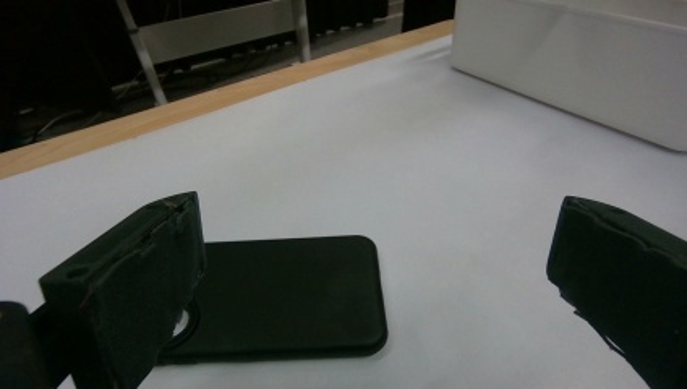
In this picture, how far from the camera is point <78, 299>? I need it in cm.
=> 5.2 centimetres
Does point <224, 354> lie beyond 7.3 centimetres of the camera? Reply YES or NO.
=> YES
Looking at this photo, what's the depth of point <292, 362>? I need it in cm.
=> 18.1 centimetres
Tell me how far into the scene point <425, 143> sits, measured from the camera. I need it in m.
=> 0.325 metres
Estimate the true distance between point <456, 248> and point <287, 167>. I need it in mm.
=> 153 millimetres
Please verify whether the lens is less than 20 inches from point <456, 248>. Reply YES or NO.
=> YES
